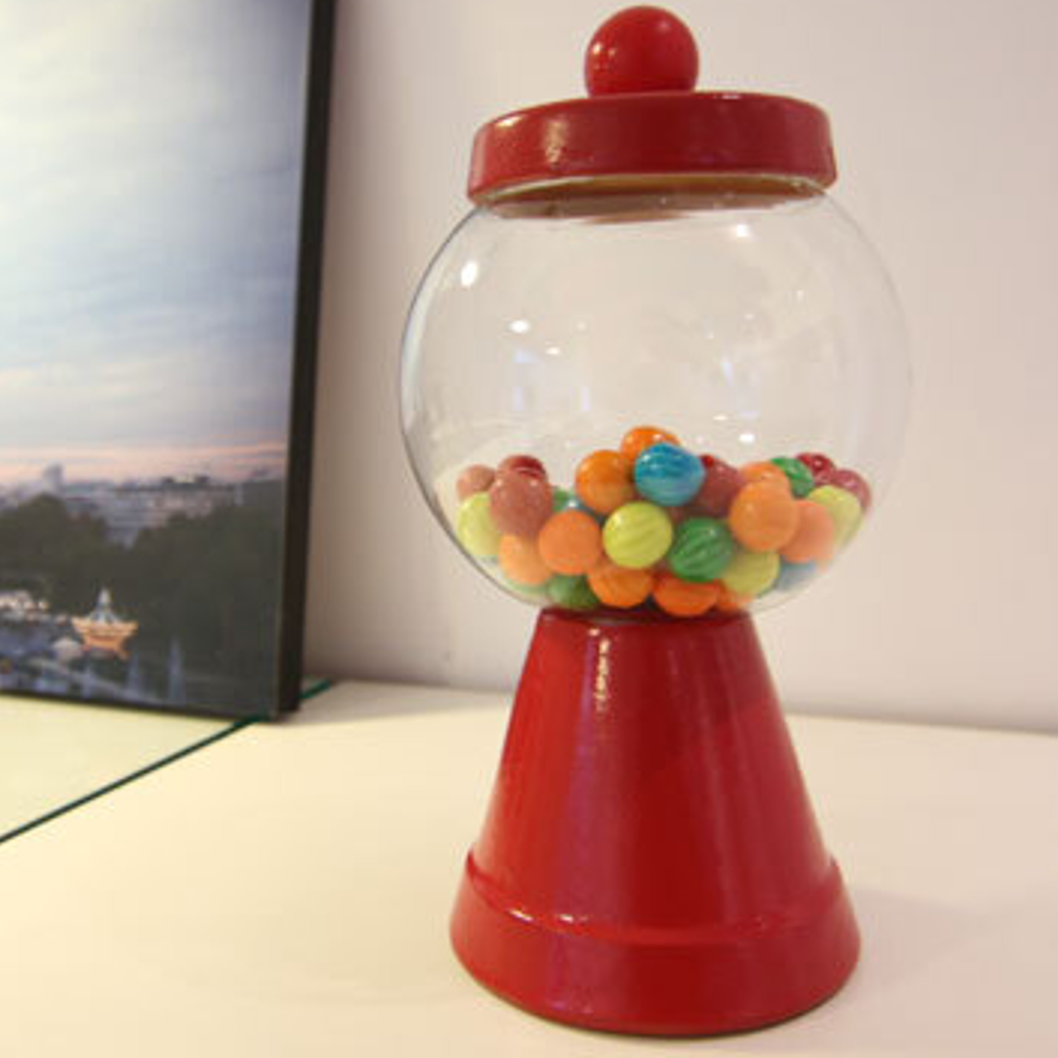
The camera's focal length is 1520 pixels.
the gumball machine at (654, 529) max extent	29.5 cm
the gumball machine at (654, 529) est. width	12.2 cm
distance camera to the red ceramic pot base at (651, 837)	42.7 cm
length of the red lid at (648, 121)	9.3 cm
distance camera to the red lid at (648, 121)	40.7 cm
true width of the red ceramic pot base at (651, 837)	12.0 cm
